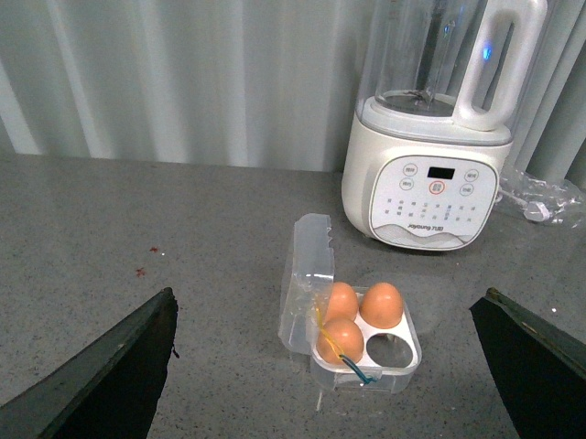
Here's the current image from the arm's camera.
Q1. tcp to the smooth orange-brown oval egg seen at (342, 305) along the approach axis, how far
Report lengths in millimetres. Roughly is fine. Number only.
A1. 185

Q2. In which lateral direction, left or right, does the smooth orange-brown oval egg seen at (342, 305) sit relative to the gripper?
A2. right

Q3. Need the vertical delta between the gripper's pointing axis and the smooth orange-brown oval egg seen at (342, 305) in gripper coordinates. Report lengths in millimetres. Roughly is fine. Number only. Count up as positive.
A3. -171

